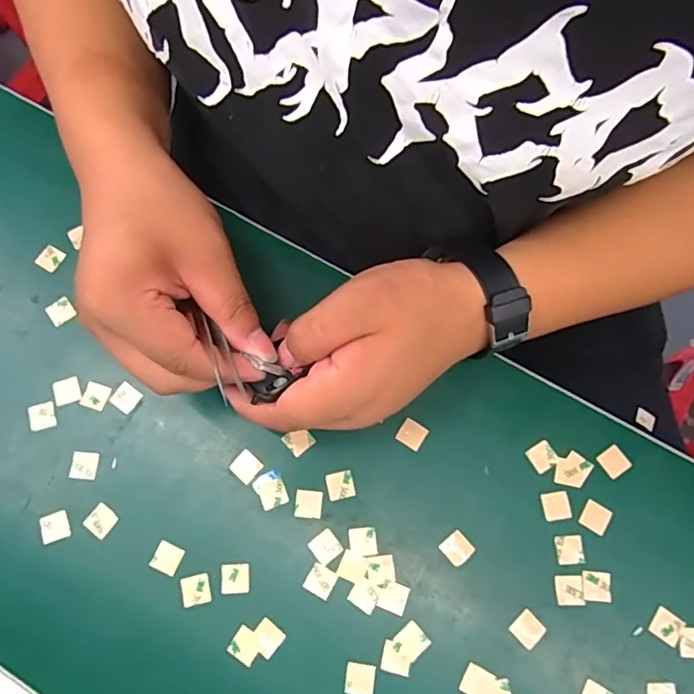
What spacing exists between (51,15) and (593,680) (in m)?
0.48

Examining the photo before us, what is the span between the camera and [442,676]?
0.971ft

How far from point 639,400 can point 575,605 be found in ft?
0.69

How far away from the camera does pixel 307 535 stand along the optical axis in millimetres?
314

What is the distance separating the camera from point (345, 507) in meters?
0.32

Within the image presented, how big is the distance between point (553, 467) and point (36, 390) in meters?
0.32

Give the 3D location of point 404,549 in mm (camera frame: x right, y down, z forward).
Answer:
(33, 117, 313)

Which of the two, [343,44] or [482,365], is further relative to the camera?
[482,365]

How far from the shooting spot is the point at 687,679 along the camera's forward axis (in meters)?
0.30

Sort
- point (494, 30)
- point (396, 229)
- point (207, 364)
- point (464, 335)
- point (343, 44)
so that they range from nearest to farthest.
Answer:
point (494, 30), point (343, 44), point (207, 364), point (464, 335), point (396, 229)

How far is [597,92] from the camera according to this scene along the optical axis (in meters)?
0.21

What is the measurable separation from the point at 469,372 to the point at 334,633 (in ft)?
0.56

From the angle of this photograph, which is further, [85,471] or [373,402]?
[85,471]

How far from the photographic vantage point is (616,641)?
0.992ft

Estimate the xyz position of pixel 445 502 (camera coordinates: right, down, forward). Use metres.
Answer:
(0.058, 0.092, 0.323)

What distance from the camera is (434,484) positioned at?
32.6 cm

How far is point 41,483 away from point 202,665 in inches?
5.59

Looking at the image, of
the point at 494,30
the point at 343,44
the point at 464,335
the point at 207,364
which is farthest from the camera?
the point at 464,335

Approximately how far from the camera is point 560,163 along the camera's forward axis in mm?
246

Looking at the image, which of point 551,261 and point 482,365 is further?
point 482,365

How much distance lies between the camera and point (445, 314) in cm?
27.5

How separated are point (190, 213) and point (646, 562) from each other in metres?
0.32

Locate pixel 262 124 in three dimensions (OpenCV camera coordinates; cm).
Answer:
(-4.4, -11.7, 28.2)
